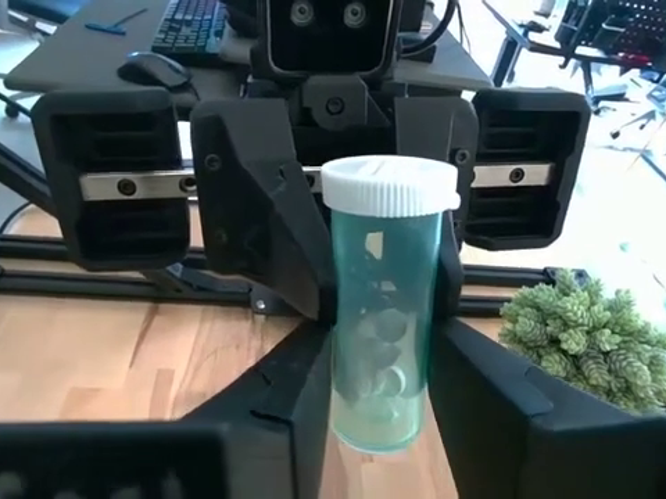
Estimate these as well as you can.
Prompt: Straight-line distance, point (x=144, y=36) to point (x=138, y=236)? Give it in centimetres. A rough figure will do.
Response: Somewhere around 87 centimetres.

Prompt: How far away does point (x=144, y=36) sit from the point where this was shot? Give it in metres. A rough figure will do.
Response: 0.86 metres from the camera.

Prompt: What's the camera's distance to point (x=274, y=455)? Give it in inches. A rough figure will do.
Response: Point (x=274, y=455) sits about 2 inches away.

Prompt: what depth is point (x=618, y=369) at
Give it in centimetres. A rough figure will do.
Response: 36 centimetres or so.

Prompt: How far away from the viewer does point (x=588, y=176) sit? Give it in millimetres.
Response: Estimated at 2593 millimetres.

